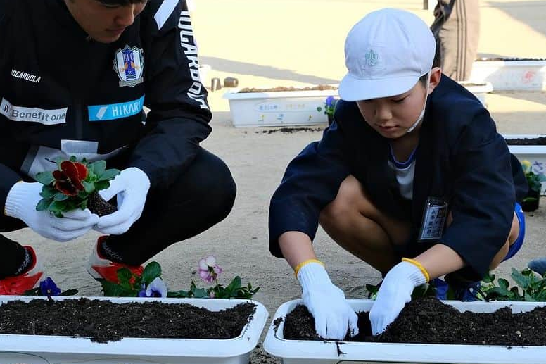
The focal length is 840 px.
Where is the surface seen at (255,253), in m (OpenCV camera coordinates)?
(-0.07, 0.28, 3.35)

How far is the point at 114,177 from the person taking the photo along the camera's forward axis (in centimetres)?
214

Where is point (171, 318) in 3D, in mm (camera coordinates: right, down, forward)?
(-260, 349, 2142)

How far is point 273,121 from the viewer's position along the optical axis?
19.9ft

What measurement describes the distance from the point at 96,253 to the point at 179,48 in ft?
2.43

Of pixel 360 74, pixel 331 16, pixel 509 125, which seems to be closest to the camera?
pixel 360 74

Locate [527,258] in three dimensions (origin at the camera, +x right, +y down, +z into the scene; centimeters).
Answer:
(97, 29, 318)

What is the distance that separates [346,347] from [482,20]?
11616mm

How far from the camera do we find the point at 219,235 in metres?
3.63

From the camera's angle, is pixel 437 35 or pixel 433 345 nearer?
pixel 433 345

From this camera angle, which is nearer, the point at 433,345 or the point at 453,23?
the point at 433,345

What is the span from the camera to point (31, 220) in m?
2.19

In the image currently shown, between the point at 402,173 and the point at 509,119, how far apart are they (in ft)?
12.3

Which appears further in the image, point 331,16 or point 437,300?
point 331,16

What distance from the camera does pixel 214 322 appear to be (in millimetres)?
2084

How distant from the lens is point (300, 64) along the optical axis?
366 inches

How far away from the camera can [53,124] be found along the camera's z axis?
2.48m

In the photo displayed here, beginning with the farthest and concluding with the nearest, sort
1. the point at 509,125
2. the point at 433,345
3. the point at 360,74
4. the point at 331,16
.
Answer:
1. the point at 331,16
2. the point at 509,125
3. the point at 360,74
4. the point at 433,345

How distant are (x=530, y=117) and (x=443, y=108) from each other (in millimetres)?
3910

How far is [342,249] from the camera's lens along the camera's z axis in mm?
3360

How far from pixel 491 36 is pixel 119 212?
31.2ft

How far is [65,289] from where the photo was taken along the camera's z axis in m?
2.98

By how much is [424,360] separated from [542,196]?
249cm
